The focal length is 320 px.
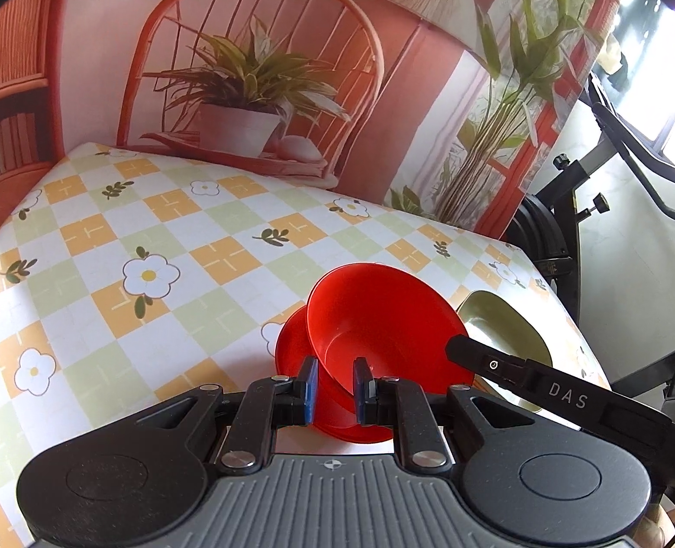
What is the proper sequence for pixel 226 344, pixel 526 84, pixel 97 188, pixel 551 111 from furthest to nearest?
pixel 551 111
pixel 526 84
pixel 97 188
pixel 226 344

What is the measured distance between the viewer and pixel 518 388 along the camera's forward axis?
0.14 metres

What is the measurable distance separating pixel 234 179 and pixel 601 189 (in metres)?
1.15

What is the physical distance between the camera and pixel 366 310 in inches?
8.75

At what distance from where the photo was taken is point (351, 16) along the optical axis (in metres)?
0.38

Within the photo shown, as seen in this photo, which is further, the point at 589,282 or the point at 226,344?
the point at 589,282

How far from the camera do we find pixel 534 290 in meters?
0.55

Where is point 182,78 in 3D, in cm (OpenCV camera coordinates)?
(-23.5, -30.4, 39.1)

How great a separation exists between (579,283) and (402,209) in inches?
21.70

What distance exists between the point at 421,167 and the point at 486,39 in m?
0.32

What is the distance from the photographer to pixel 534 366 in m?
0.13

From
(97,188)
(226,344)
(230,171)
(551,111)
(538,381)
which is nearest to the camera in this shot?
(538,381)

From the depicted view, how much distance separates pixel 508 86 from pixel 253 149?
1.755 ft

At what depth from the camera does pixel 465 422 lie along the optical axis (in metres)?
0.07

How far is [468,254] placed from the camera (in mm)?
534

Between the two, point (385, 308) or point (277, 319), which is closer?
point (385, 308)

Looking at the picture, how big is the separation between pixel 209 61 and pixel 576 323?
3.310 feet

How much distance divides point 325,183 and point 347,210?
0.17 m

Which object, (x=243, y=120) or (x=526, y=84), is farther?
(x=526, y=84)

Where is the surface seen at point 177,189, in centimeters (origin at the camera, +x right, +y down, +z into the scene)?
(-20.5, -11.0, 37.1)

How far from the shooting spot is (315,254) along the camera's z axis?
1.241 ft

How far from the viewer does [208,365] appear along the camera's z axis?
23.2 cm

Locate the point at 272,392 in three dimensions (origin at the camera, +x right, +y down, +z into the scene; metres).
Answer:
(-0.019, 0.035, 0.090)
